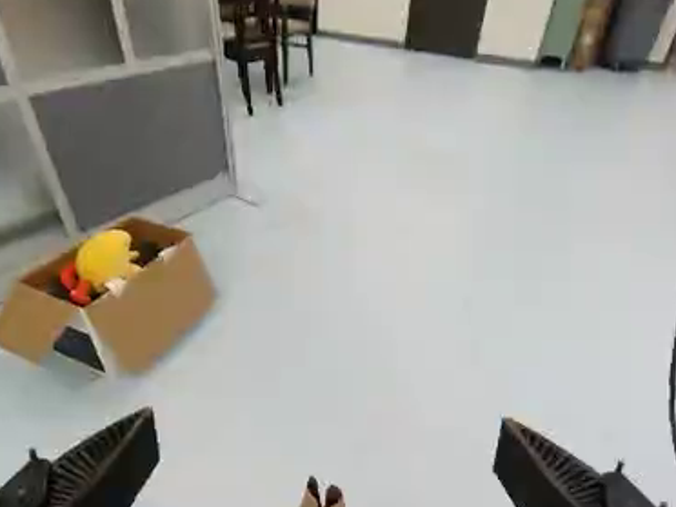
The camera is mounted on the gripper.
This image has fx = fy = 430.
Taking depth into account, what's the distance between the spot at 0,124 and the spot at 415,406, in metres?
1.570
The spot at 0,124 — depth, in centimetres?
142.9
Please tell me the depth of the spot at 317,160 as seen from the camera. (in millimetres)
3037
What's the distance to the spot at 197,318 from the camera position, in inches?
59.5
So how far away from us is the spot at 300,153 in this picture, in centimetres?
316.1
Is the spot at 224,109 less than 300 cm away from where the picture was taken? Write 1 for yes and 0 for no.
1
